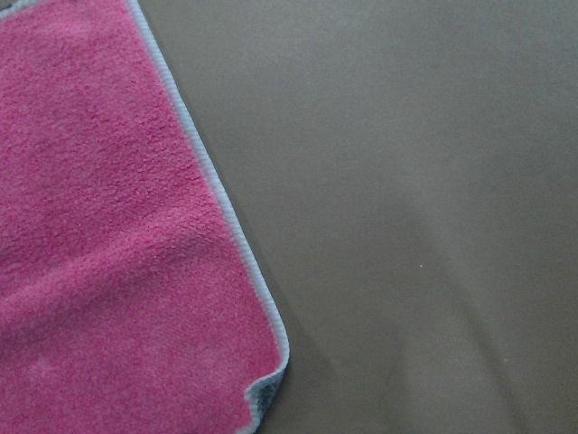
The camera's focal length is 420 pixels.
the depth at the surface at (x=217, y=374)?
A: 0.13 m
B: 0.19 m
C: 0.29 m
B
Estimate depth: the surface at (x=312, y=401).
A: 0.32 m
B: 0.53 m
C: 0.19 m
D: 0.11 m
C
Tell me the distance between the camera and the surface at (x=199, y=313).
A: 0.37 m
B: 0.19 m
B
